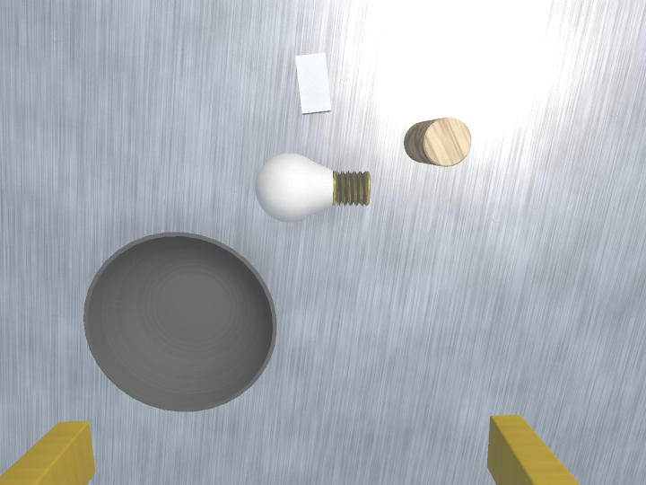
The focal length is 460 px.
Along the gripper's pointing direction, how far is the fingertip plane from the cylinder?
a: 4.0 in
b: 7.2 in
b
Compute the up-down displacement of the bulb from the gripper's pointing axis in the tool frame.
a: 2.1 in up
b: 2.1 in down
a
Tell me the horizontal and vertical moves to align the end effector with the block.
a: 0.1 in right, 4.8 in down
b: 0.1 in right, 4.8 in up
b
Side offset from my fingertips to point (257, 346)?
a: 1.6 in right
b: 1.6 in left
b
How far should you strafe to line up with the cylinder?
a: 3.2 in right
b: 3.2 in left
a
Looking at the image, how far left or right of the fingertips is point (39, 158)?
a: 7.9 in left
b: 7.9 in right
a
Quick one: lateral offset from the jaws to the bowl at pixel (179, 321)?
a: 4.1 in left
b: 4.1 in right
a
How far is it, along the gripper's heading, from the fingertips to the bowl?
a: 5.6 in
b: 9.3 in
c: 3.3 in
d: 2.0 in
b
